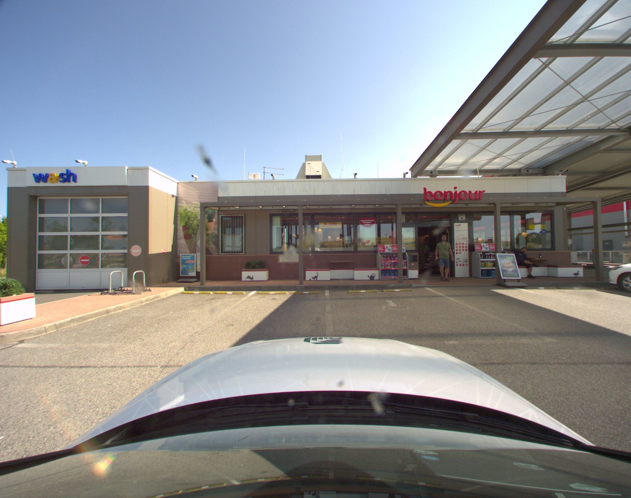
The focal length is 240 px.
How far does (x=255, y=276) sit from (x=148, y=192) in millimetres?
4979

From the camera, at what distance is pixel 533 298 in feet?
21.2

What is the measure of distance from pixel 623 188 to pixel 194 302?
28060 millimetres

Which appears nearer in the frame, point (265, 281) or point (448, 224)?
point (265, 281)

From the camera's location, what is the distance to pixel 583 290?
750cm

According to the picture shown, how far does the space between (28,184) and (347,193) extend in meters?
12.1

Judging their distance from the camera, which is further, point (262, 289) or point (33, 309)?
point (262, 289)

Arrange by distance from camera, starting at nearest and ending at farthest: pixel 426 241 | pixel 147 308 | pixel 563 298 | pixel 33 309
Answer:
pixel 33 309 → pixel 147 308 → pixel 563 298 → pixel 426 241

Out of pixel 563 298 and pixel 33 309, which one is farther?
pixel 563 298

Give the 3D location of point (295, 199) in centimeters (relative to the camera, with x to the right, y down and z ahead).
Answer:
(-106, -211, 1042)

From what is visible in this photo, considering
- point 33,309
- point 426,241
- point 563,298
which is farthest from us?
point 426,241

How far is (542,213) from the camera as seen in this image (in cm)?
1141

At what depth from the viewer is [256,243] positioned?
34.1 feet

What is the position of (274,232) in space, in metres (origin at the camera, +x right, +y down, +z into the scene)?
(-2.03, -0.67, 10.54)

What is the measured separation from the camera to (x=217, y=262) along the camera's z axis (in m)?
10.3

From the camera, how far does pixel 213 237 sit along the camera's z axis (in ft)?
33.9

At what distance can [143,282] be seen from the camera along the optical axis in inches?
339

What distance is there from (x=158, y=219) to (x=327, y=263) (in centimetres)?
694

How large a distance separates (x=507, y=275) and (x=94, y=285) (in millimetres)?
15092

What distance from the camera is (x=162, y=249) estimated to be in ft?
30.8

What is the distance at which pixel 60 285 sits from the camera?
29.1ft

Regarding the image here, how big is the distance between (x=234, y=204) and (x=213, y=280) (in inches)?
144

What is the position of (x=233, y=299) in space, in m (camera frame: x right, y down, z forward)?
(-2.84, 1.67, 7.74)
